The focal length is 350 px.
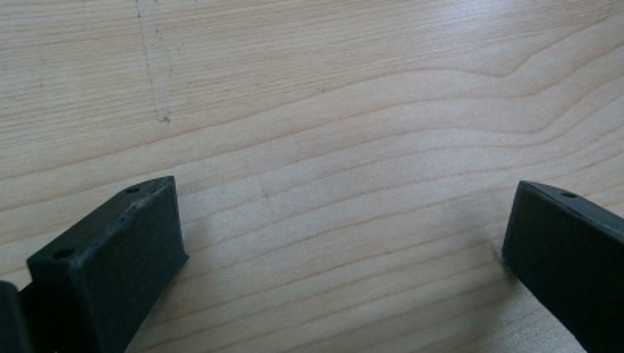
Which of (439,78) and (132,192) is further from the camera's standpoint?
(439,78)

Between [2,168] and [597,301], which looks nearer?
[597,301]

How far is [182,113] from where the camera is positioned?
12.0 cm

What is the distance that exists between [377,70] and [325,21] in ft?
0.105

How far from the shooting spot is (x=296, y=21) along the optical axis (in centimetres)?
14.0

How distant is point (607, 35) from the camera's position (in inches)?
5.42

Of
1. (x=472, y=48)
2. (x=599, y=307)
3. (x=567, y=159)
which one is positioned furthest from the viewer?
(x=472, y=48)

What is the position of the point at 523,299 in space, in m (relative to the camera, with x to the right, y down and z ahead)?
(0.058, 0.034, 0.094)

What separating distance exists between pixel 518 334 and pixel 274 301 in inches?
2.59

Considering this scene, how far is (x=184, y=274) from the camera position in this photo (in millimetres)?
96

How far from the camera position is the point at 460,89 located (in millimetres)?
126

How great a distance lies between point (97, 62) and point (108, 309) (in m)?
0.106

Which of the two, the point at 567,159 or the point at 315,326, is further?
the point at 567,159

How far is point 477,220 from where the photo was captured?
0.104 metres

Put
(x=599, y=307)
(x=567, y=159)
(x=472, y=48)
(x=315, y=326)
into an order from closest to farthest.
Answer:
1. (x=599, y=307)
2. (x=315, y=326)
3. (x=567, y=159)
4. (x=472, y=48)

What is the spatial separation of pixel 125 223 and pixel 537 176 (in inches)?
4.64

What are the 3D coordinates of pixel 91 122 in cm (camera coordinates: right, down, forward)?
(-7.6, -1.9, 11.7)

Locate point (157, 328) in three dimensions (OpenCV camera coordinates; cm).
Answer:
(-4.1, 4.0, 9.0)

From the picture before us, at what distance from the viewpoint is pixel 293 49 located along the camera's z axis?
0.436 ft

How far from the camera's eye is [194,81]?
126mm

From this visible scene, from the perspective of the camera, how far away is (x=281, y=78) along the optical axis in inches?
4.99

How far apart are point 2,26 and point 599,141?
8.92 inches

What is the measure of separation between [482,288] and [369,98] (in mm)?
71
